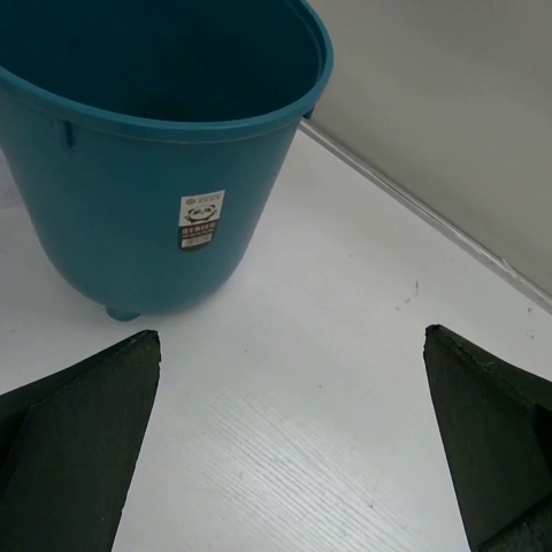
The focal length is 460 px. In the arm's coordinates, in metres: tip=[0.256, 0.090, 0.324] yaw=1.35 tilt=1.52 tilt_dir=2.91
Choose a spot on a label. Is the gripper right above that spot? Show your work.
Label: at (197, 224)
Going straight down, the gripper lands at: (193, 511)
Offset right in the image ≈ -0.039 m
Offset up in the image ≈ 0.155 m
Image right, in the arm's axes = (cos(yaw), sin(yaw)) = (cos(1.35), sin(1.35)) = (0.219, 0.976)
Image up, in the arm's axes = (-sin(yaw), cos(yaw)) = (-0.976, 0.219)
Move = offset right × image right + offset up × image up = -0.039 × (0.219, 0.976) + 0.155 × (-0.976, 0.219) = (-0.160, -0.004) m
Target = tip + move = (0.256, 0.090) + (-0.160, -0.004) = (0.096, 0.086) m
Distance to move = √((-0.160)² + (-0.004)²) = 0.160 m
Lined up (within 0.02 m)? 0.160 ≥ 0.02, so no
